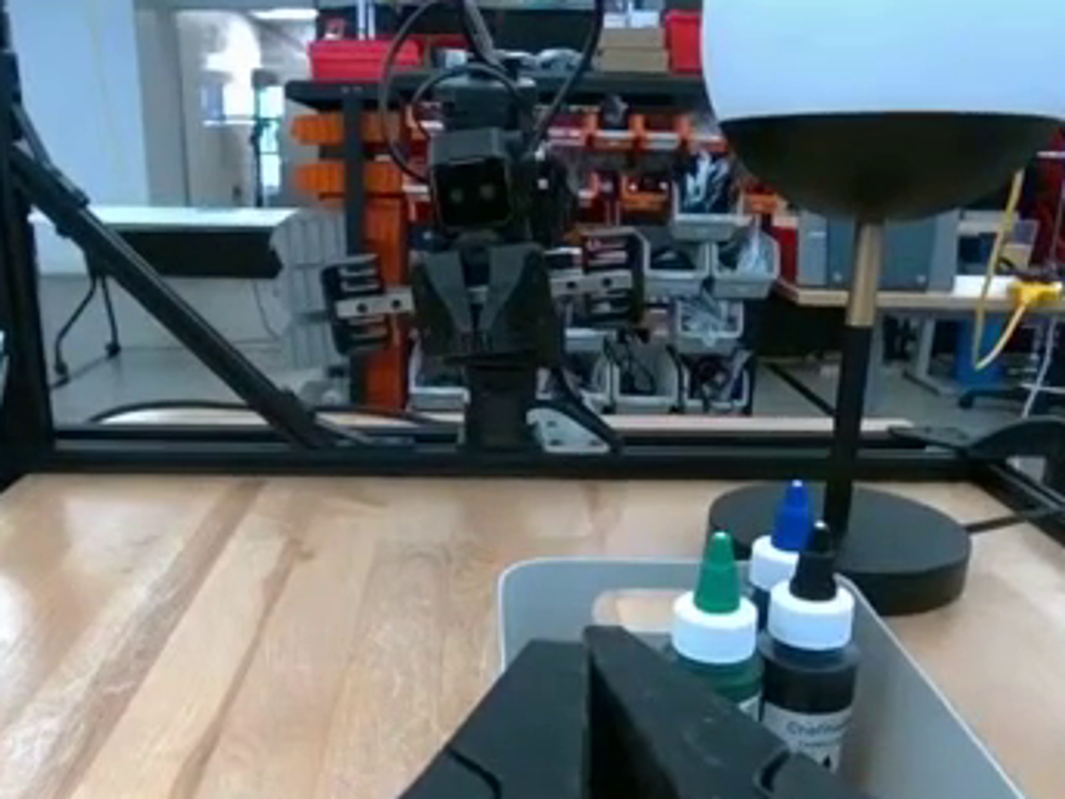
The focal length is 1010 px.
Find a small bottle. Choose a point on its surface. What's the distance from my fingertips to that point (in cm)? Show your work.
Where the fingertips would meet: pixel (583, 663), depth ≈ 10.9 cm
Small bottle: pixel (806, 642), depth ≈ 32.9 cm
Ahead = object depth − fingertip depth = 32.9 − 10.9 = 22.0 cm
Right of the fingertips ≈ 9.5 cm
Down from the fingertips ≈ 3.1 cm
Total distance = √(ahead² + right² + down²) = √(22.0² + 9.5² + 3.1²) = 24.2 cm
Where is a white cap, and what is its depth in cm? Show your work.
Pixel: (710, 636)
Edge pixels: (672, 625), (755, 634)
Apparent span = √((755 − 672)² + (634 − 625)²) = 83 px
Physical span ≈ 2.7 cm
Distance from the camera = focal length × physical span / apparent span = 1010 × 2.7 / 83 = 32.9 cm
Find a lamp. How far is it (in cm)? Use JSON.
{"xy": [902, 41], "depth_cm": 45.9}
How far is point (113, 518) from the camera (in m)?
0.67
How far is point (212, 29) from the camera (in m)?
4.50
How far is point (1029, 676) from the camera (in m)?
0.48
